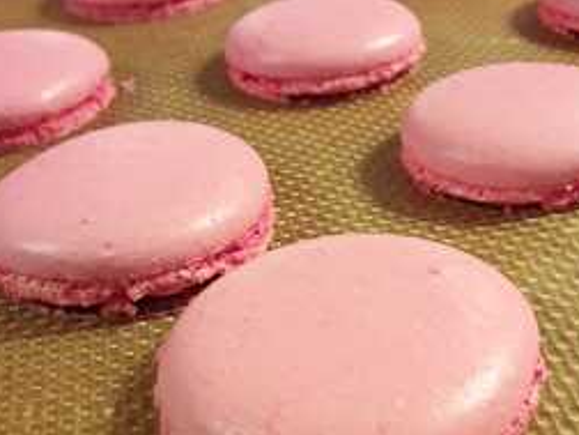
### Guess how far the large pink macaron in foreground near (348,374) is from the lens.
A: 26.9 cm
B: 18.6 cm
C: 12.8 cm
B: 18.6 cm

